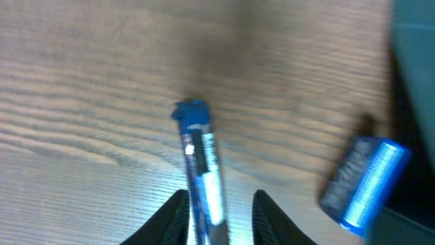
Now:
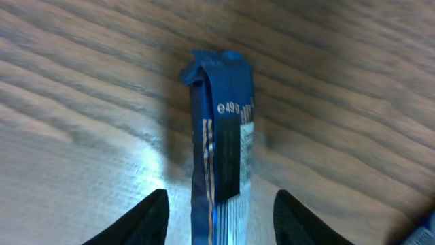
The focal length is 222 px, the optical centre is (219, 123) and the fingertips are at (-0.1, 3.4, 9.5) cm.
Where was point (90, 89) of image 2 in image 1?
[126, 132]
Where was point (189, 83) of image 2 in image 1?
[176, 118]
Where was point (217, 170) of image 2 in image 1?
[196, 159]
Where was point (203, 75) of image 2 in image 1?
[182, 114]
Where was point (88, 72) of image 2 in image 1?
[125, 124]
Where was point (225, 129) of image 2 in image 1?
[195, 136]
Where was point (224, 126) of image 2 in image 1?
[194, 135]
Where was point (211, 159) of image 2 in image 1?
[192, 155]
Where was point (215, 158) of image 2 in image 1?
[194, 154]
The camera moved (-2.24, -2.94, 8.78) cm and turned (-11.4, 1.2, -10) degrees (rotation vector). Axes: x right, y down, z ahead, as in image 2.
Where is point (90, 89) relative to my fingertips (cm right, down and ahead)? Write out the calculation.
Same point in image 1: (126, 132)
Lens distortion: small
Without the rotation = (126, 132) rotated by (11.4, -1.2, 10) degrees = (122, 70)
Parallax in x = 122 - 90 = 32 px
Pixels from centre = 122 - 219 = -97 px
Depth = (focal length · move right - pixels from centre · move ahead) / parallax = (222 · (-2.24) - (-97) · 8.78) / 32 = (-497.28 - (-851.66)) / 32 = 354.38 / 32 = 11.1 cm
Right of the camera ≈ -6.6 cm
Down from the camera ≈ -1.7 cm
From the fingertips = (right, down, depth) - fingertips = (-6.6, -1.7, 11.1) - (-0.1, 3.4, 9.5) = (-6.5, -5.1, 1.6) cm
Between the fingers? no
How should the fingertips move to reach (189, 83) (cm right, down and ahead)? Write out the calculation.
Same point in image 1: (176, 118)
Lens distortion: small
Without the rotation = (176, 118) rotated by (11.4, -1.2, 10) degrees = (175, 65)
Parallax in y = 65 - 83 = -18 px
Pixels from centre = 65 - 123 = -58 px
Depth = (focal length · move down - pixels from centre · move ahead) / parallax = (222 · (-2.94) - (-58) · 8.78) / (-18) = (-652.68 - (-509.24)) / (-18) = -143.44 / (-18) = 8.0 cm
Right of the camera = (x - centre x) · depth / focal length = (189 - 219) · 8.0 / 222 = -1.1 cm
Down from the camera = (y - centre y) · depth / focal length = (83 - 123) · 8.0 / 222 = -1.4 cm
From the fingertips = (right, down, depth) - fingertips = (-1.1, -1.4, 8.0) - (-0.1, 3.4, 9.5) = (-1.0, -4.8, -1.5) cm
Between the fingers? no
